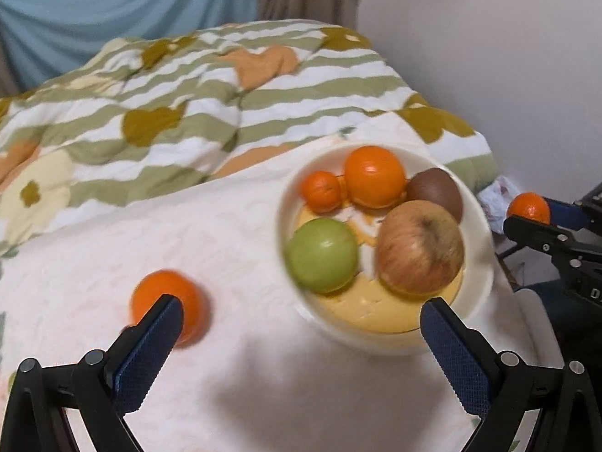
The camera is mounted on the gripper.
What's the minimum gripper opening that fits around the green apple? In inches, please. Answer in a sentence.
A grasp on the green apple requires a jaw opening of about 2.0 in.

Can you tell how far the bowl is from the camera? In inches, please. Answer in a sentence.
The photo places the bowl at a depth of 8.1 in.

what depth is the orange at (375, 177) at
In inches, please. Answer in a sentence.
Looking through the camera, the orange at (375, 177) is about 9.1 in away.

